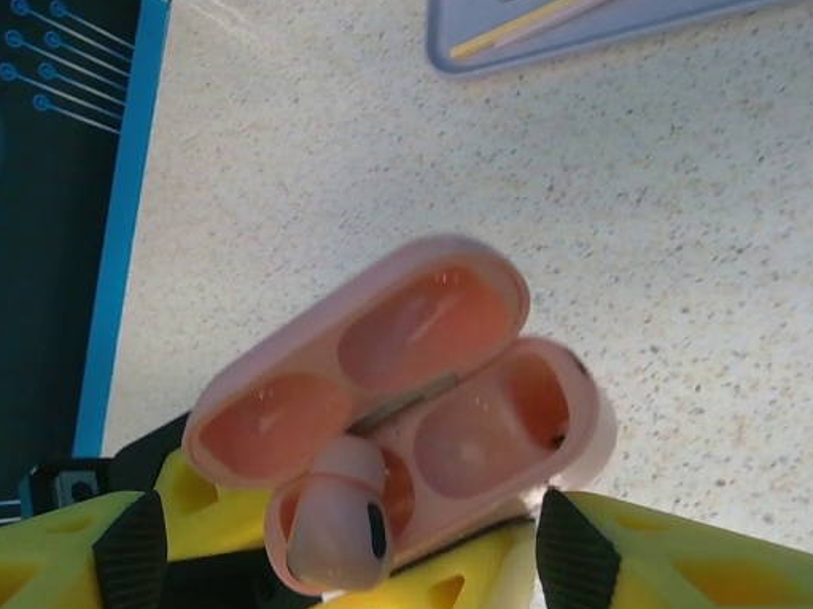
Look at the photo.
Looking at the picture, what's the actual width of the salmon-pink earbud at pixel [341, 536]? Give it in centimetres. The salmon-pink earbud at pixel [341, 536]: about 1.4 centimetres.
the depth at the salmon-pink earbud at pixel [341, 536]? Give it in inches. About 3.6 inches from the camera.
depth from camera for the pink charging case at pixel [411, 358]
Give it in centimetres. The camera is 9.4 centimetres from the pink charging case at pixel [411, 358].
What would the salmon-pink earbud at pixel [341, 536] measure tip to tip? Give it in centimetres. That's around 2.2 centimetres.
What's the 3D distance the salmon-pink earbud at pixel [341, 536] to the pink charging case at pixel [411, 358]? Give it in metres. roughly 0.028 metres
